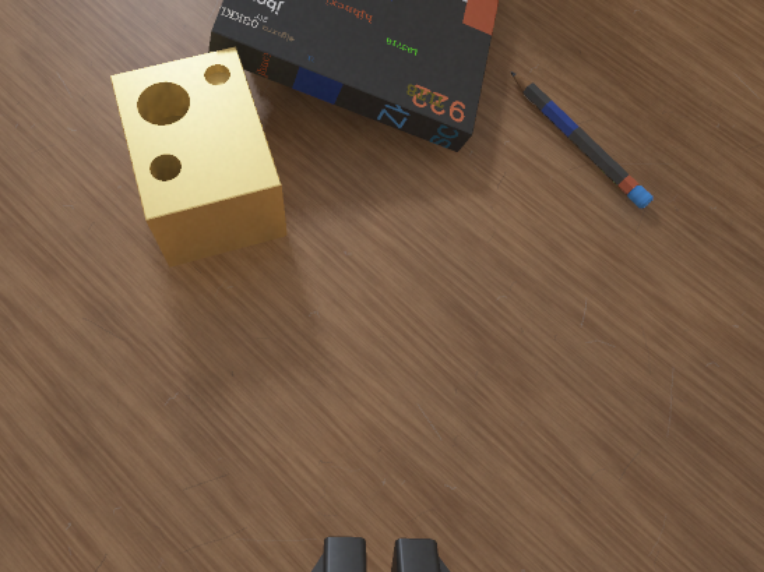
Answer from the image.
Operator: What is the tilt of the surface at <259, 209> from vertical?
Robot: About 0°
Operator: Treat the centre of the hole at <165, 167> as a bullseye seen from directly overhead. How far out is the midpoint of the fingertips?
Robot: About 7 inches
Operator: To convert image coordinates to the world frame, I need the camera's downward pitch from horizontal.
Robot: About 66°
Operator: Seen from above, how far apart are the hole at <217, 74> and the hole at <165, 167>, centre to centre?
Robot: About 2 inches
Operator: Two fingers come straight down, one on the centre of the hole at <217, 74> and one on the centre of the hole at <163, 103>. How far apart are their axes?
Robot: About 1 inch
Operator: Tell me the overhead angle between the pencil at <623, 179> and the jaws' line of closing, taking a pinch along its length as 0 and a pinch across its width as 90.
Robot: About 51°
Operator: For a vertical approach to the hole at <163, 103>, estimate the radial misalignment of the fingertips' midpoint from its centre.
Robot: About 9 inches
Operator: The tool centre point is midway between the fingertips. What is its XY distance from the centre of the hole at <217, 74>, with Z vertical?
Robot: About 9 inches
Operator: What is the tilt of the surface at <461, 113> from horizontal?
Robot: About 15°
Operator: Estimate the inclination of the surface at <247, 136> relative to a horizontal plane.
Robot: About 0°
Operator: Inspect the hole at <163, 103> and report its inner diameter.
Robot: About 1 inch
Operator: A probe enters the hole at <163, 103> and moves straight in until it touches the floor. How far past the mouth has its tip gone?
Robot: About 1 inch
